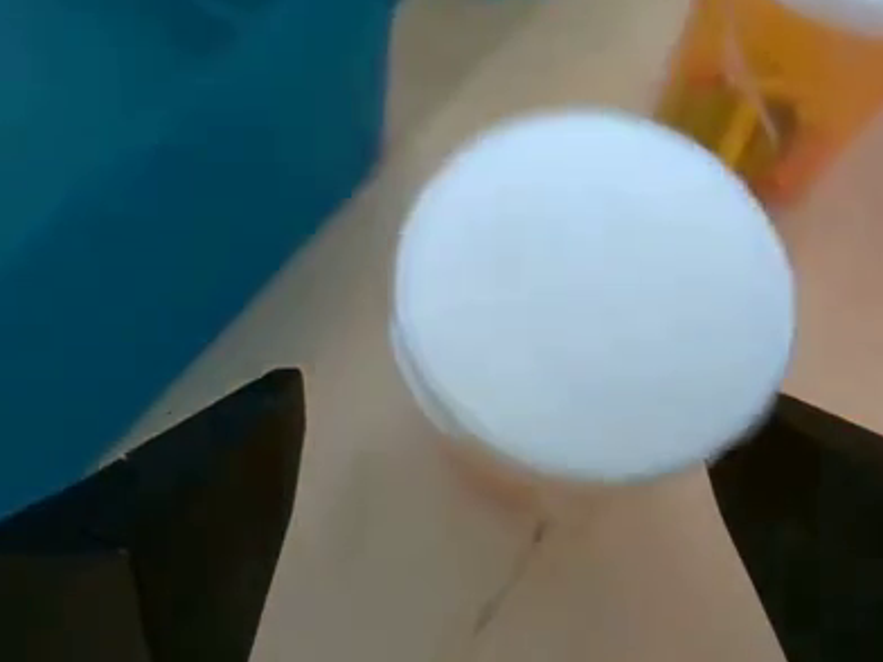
true width of the white cap at x=595, y=280: 2 inches
Euclidean distance the white cap at x=595, y=280 to the blue bin at x=46, y=66: 6 inches
farther object (the white cap at x=595, y=280 | the blue bin at x=46, y=66): the blue bin
